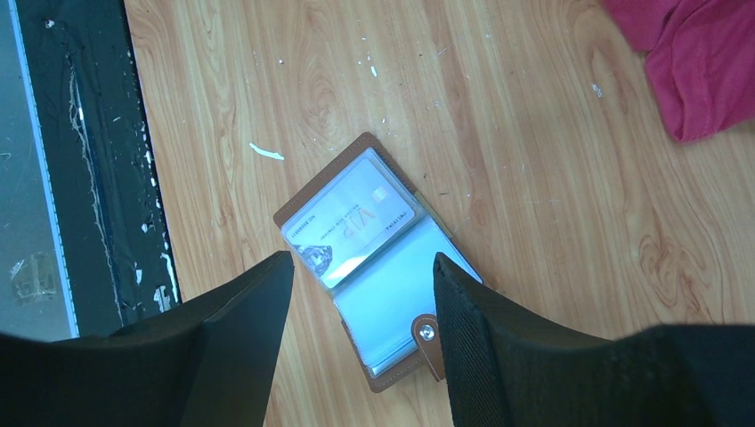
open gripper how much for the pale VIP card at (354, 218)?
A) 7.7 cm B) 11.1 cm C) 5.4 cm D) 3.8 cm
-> C
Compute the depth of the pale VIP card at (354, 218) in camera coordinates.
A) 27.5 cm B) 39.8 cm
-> A
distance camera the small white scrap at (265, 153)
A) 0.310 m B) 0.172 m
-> A
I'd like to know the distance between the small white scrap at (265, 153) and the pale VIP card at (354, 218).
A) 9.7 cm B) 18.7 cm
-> A
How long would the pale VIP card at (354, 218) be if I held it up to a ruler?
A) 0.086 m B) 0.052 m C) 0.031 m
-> A
